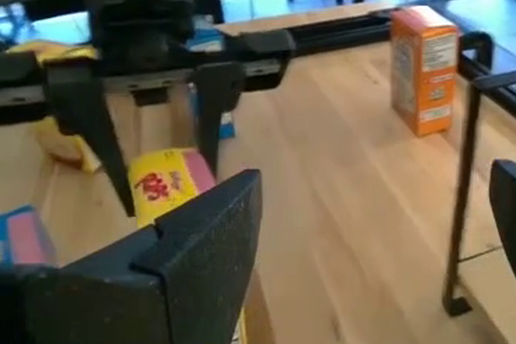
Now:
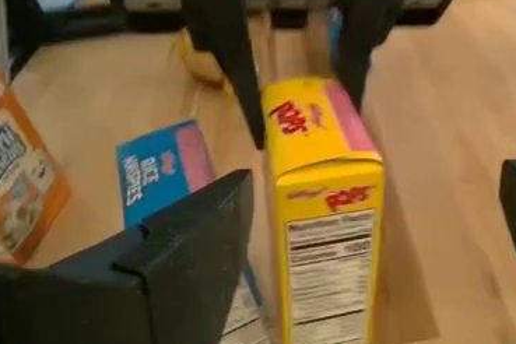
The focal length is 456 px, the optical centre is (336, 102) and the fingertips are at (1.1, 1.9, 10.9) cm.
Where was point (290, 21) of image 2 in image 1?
[153, 97]
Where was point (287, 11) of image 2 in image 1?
[147, 91]
